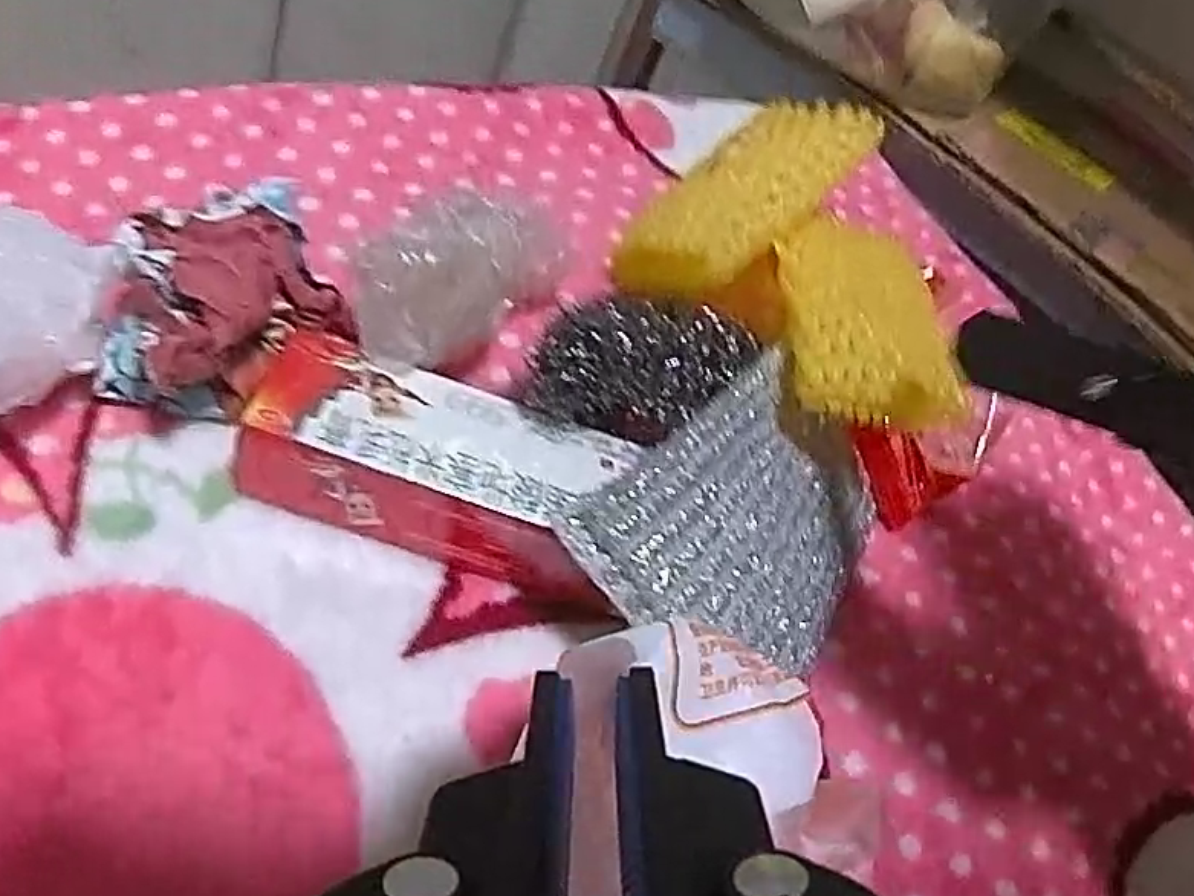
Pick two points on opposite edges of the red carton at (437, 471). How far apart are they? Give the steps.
Actual span ≈ 4.5 cm
Edges: (410, 549), (468, 387)
Span in pixels = √((468 - 410)² + (549 - 387)²) = 172 px
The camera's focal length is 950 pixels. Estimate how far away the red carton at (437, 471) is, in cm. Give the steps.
Distance = focal length · actual span / span in pixels = 950 · 4.5 / 172 = 24.9 cm
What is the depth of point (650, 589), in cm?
20.6
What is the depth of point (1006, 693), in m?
0.274
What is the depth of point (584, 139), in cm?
40.2
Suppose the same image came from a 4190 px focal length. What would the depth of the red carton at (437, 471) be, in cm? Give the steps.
Distance = focal length · actual span / span in pixels = 4190 · 4.5 / 172 = 109.6 cm
